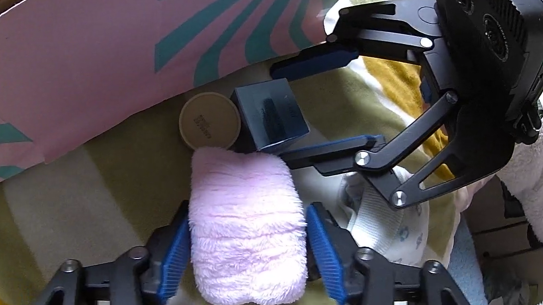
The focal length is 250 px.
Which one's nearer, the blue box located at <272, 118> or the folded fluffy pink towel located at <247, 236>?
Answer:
folded fluffy pink towel
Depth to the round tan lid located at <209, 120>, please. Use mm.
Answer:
131
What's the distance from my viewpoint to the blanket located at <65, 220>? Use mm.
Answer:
102
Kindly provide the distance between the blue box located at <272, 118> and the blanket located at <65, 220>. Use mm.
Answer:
132
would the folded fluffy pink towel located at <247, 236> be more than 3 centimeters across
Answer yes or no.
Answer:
Yes
